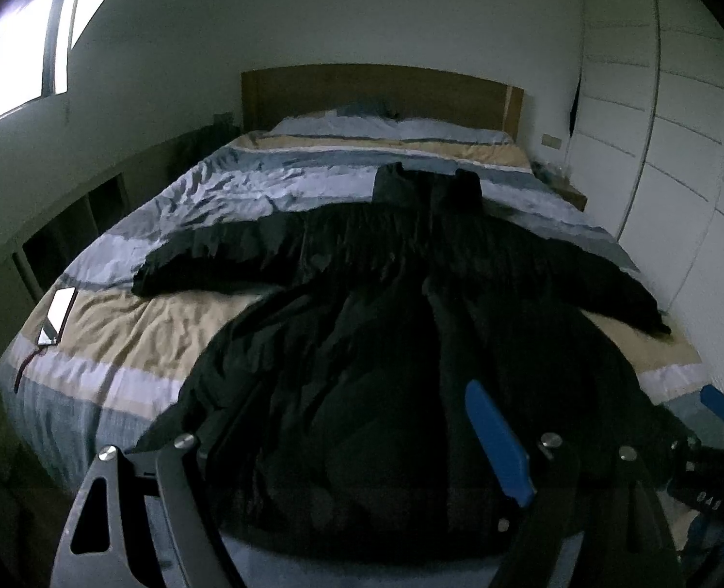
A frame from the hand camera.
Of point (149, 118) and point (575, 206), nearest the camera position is point (149, 118).
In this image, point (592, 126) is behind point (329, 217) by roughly 72 cm.
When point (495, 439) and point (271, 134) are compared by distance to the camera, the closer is point (495, 439).
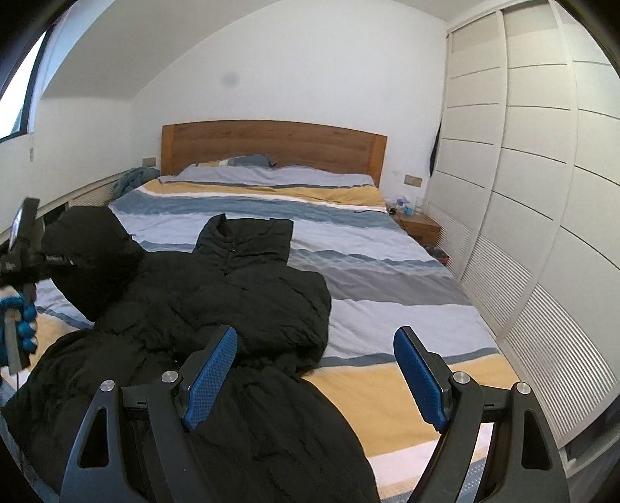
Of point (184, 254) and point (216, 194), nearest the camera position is point (184, 254).
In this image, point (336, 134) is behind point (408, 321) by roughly 110 cm.
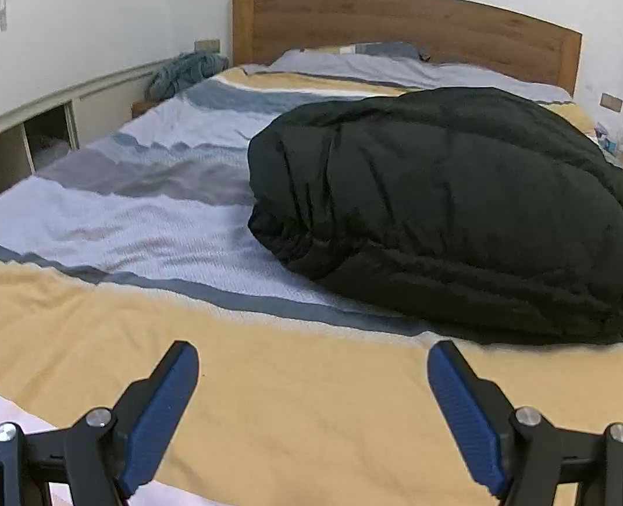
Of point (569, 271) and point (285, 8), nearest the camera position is point (569, 271).
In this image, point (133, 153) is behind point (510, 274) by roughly 38 cm.
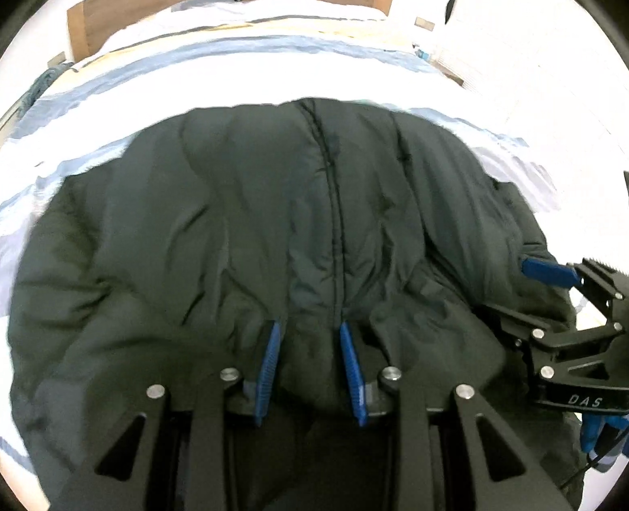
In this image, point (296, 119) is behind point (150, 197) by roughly 2 cm.
